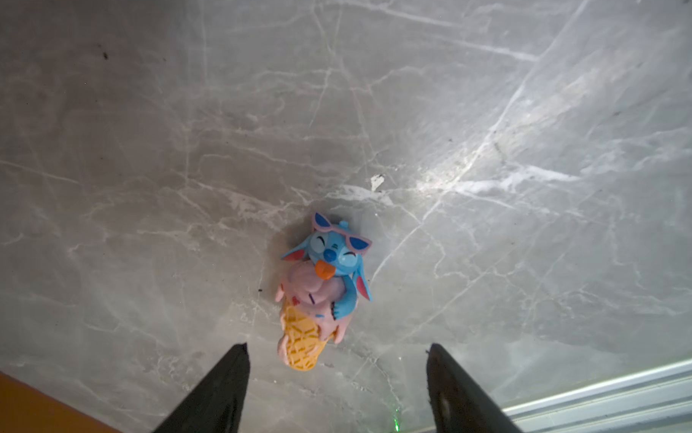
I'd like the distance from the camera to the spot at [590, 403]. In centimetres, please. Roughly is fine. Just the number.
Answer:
19
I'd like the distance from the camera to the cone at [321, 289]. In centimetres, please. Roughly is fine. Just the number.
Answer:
12
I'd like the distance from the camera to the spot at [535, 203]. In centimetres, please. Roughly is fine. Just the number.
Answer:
12
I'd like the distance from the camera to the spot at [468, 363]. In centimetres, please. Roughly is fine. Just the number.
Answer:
18
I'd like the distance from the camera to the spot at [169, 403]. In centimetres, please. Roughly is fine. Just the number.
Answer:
24
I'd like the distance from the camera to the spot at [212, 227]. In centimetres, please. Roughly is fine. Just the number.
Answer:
14
